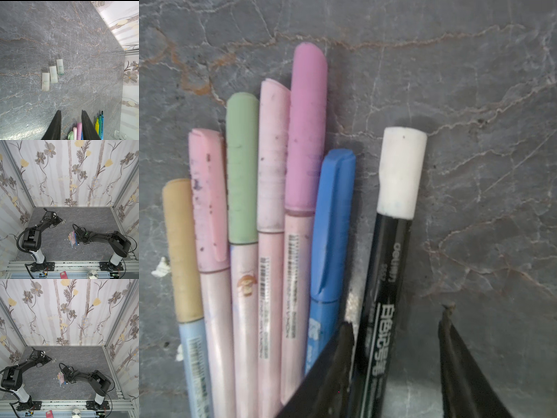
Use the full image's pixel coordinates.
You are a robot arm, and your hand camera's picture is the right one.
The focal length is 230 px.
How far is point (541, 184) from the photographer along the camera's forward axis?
0.081 metres

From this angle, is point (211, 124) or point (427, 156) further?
point (211, 124)

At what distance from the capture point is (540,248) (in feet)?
0.272

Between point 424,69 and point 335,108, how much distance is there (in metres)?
0.041

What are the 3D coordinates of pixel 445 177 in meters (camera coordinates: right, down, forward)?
(0.041, -0.012, 0.093)

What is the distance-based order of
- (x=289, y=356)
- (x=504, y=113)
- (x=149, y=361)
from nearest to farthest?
1. (x=504, y=113)
2. (x=289, y=356)
3. (x=149, y=361)

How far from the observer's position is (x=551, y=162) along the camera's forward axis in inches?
3.14

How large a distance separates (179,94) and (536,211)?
16.8 cm

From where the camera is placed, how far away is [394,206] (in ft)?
0.288

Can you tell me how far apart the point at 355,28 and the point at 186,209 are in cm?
10.3

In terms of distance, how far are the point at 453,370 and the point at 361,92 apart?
0.101m

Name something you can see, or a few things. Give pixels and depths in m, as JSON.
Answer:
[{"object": "white cap", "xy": [401, 172], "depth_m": 0.086}, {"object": "black pen", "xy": [383, 289], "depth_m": 0.091}]

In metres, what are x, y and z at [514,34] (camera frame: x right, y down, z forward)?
(0.066, -0.065, 0.081)

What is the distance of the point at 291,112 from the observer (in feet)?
0.309

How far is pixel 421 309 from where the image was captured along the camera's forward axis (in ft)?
0.327

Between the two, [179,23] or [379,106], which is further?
[179,23]

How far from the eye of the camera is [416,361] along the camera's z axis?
0.334 ft

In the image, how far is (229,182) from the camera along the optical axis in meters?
0.110
